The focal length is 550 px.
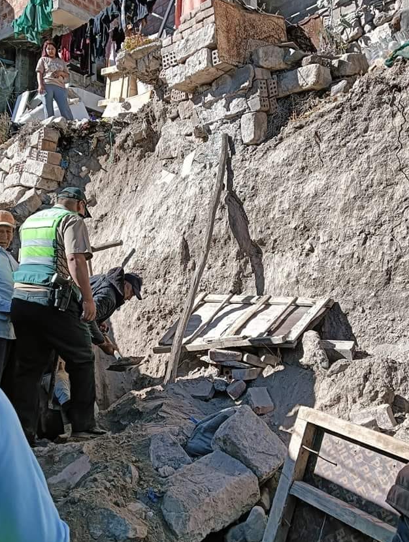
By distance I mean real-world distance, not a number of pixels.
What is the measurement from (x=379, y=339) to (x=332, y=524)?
284cm

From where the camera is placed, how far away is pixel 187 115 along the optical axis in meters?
7.28

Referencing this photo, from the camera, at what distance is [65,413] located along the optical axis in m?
4.20

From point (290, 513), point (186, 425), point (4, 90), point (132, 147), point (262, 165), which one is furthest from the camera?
point (4, 90)

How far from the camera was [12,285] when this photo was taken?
421 cm

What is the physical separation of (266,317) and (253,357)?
47 centimetres

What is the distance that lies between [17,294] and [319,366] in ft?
8.51

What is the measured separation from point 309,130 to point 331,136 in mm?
314

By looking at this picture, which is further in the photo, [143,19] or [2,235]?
[143,19]

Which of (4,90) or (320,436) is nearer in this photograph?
(320,436)

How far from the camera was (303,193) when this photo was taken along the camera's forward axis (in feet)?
19.0

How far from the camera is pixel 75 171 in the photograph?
9.19 m

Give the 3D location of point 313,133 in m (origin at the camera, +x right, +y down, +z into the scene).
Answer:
(1.17, -1.48, 5.88)

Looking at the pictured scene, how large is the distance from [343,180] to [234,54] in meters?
2.16

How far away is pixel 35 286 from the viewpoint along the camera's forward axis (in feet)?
12.4

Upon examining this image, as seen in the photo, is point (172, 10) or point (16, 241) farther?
point (172, 10)

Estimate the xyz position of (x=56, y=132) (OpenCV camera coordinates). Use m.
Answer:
(-2.53, -2.37, 9.34)

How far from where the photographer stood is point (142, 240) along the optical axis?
23.1 feet

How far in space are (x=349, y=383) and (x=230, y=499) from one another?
1.84m

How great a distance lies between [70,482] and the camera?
304 centimetres

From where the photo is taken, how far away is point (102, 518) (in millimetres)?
2681

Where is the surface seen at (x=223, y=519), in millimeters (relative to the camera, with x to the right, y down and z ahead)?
(100, 1334, 2948)

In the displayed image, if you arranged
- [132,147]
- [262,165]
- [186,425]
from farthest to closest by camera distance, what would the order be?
1. [132,147]
2. [262,165]
3. [186,425]
